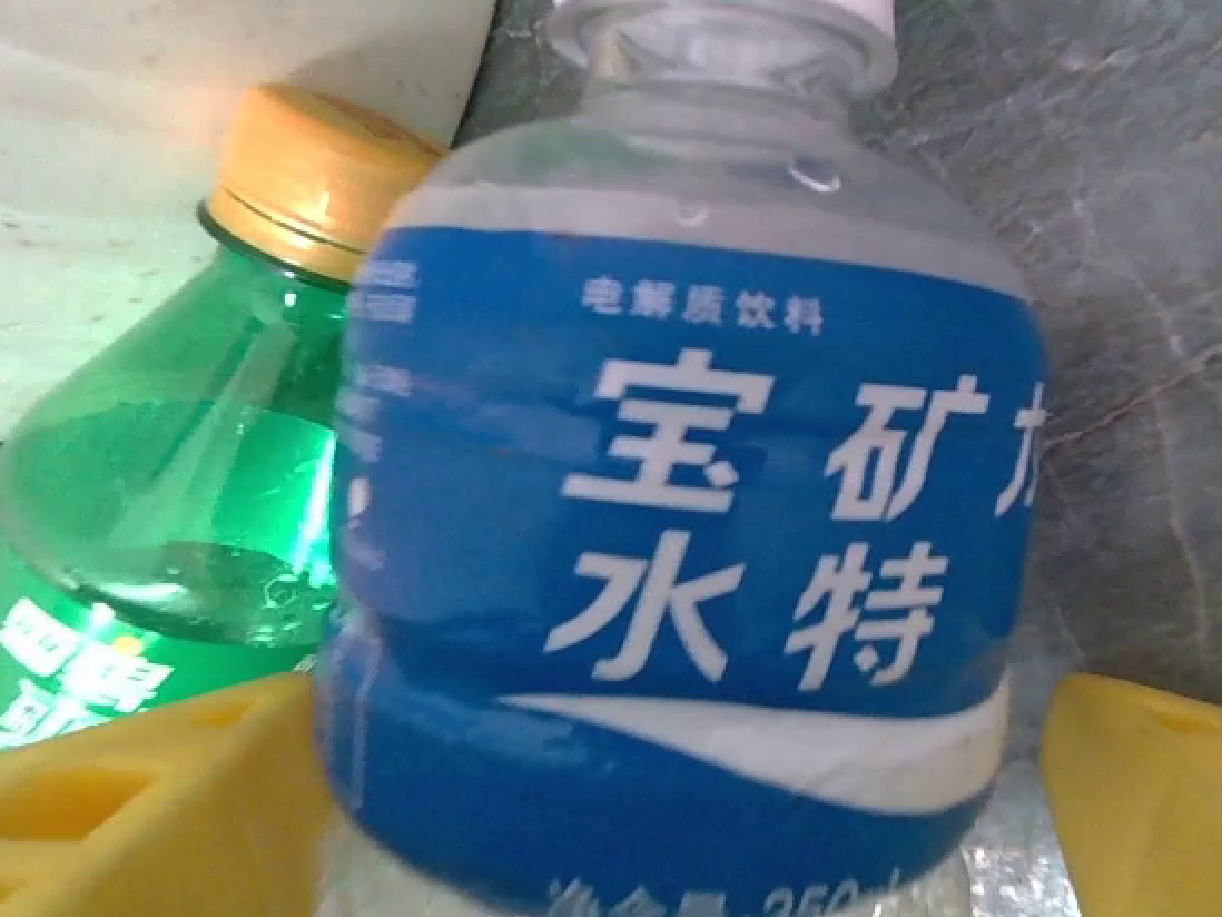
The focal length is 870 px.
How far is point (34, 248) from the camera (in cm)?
11.1
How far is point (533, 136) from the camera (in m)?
0.073
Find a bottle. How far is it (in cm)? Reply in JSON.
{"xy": [688, 457], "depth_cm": 6.1}
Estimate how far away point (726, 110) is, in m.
0.074
